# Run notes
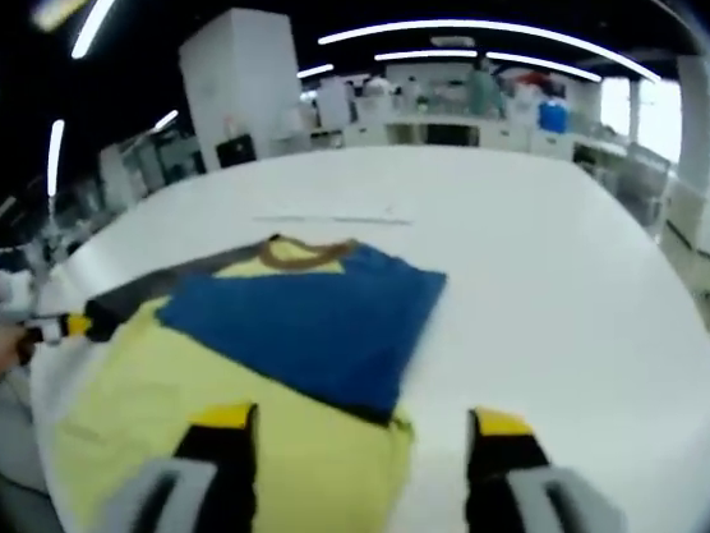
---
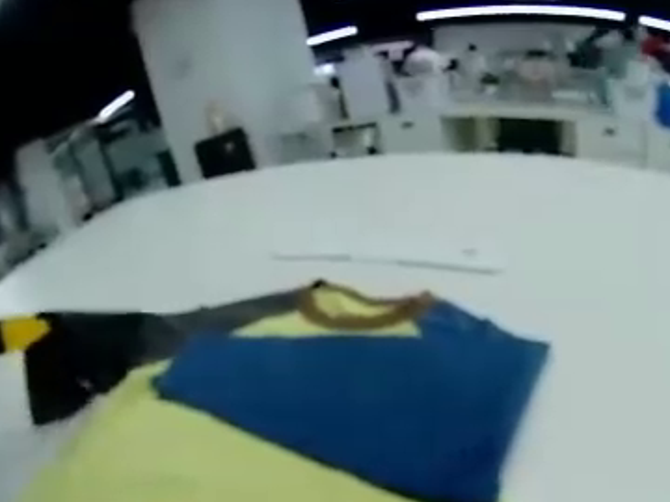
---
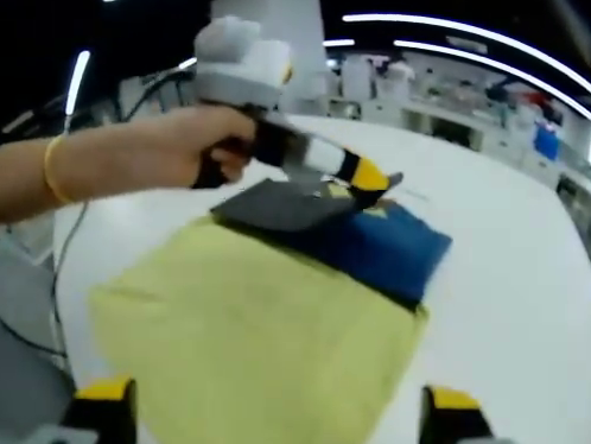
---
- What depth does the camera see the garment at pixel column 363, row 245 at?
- 300 mm
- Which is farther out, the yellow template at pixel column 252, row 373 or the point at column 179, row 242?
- the point at column 179, row 242
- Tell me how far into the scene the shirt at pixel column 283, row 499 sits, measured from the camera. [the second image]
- 186 mm
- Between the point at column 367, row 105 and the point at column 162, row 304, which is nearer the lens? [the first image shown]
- the point at column 162, row 304
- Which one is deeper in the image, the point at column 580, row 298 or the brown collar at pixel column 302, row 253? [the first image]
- the brown collar at pixel column 302, row 253
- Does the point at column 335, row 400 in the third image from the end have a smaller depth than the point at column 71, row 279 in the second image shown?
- yep
